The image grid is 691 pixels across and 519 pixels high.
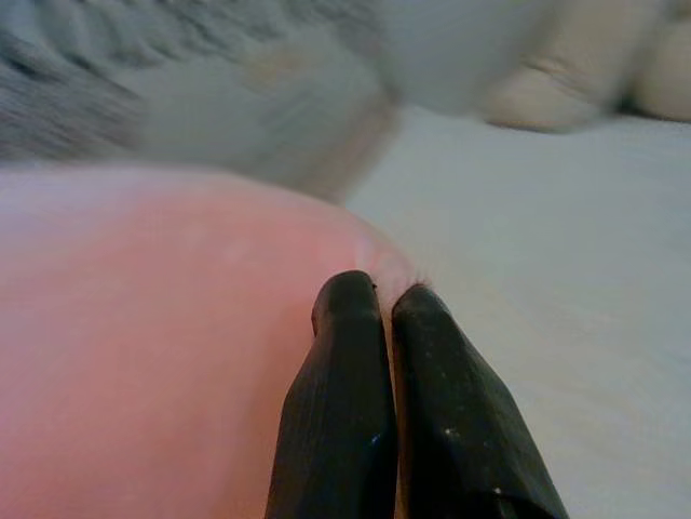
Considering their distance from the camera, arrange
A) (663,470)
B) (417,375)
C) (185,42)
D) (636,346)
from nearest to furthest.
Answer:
1. (417,375)
2. (663,470)
3. (636,346)
4. (185,42)

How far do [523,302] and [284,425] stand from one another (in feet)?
1.368

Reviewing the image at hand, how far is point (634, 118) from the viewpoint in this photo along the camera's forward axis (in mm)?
904

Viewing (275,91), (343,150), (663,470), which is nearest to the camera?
(663,470)

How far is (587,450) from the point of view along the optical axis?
0.969ft

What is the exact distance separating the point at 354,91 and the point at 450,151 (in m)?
0.232

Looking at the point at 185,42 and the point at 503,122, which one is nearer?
the point at 185,42

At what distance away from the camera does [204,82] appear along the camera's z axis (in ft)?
1.622

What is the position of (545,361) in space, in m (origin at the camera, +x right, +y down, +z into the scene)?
(0.167, 0.088, 0.367)

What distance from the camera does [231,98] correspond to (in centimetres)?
53.4

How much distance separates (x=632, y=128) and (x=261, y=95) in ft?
2.365

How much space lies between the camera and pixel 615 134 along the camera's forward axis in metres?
0.835

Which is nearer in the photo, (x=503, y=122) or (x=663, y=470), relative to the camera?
(x=663, y=470)

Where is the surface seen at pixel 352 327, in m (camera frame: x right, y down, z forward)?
(0.001, 0.012, 0.073)

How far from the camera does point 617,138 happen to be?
819 millimetres

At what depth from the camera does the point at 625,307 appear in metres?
0.417

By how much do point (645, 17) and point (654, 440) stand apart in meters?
0.853

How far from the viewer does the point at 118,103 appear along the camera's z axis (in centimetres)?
38.8

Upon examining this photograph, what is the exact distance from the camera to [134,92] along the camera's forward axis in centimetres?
40.5

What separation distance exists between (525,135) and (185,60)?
26.38 inches

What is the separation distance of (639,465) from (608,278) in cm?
22.3

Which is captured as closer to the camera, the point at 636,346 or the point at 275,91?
the point at 636,346

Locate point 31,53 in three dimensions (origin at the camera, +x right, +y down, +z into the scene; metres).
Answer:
(-0.232, -0.150, 0.326)
